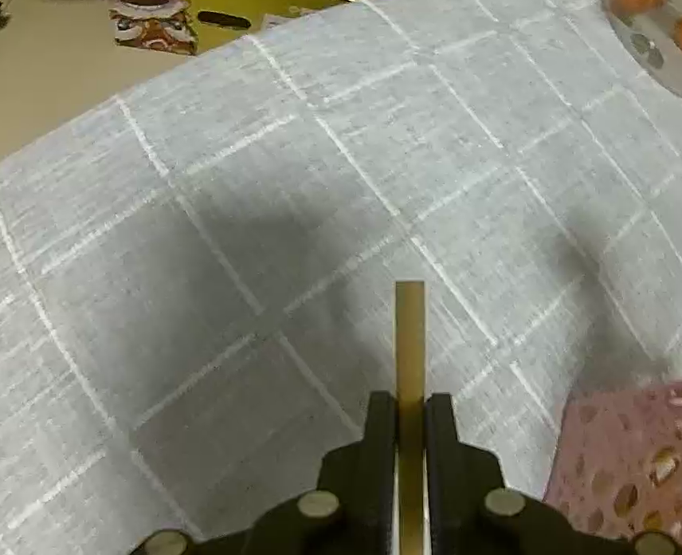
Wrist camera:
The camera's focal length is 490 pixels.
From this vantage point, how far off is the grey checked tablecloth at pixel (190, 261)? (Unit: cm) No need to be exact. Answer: 18 centimetres or so.
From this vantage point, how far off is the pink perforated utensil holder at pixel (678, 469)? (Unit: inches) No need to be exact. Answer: It's about 5 inches away.
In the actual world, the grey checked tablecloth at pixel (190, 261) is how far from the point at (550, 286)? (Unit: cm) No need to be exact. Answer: Looks like 16 centimetres.
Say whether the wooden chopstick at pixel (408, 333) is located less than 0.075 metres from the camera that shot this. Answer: No.
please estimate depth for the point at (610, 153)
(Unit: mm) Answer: Around 258 millimetres.
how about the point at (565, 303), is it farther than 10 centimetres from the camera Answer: Yes.
